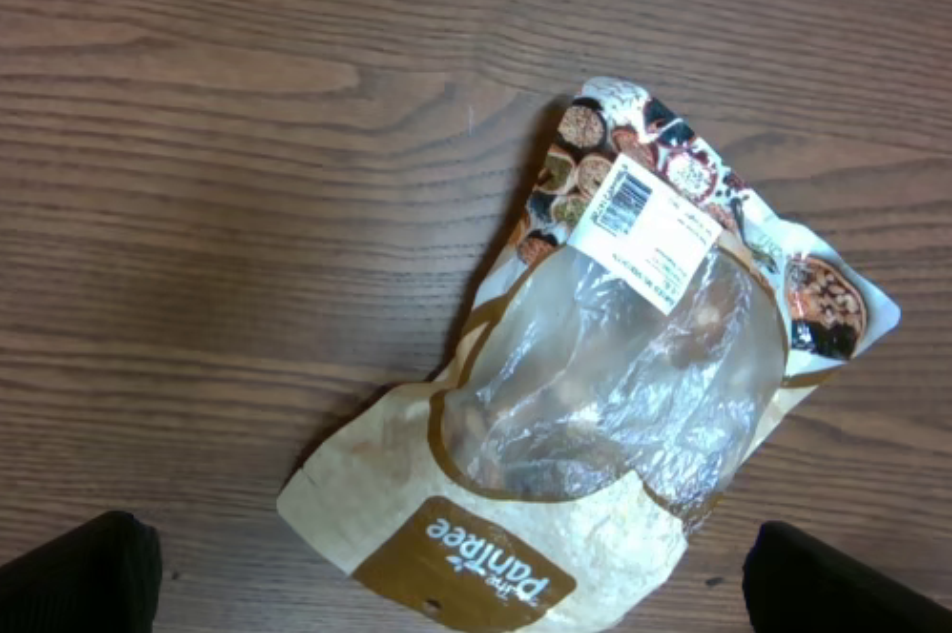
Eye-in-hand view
To point the jaws dead-on at the white label near (645, 233), how much should they move horizontally and vertically in the end effector's frame (inches)? Count left and up as positive. [-2.7, 0.3]
From the fingertips, how far forward (along the gripper axis) is the bag near (506, 498) (inches)? 4.0
Horizontal alignment with the bag near (506, 498) requires moving which way, left or right? right
Looking down the gripper's axis, how far ahead of the tips is the white label near (645, 233) (inches)? 5.5
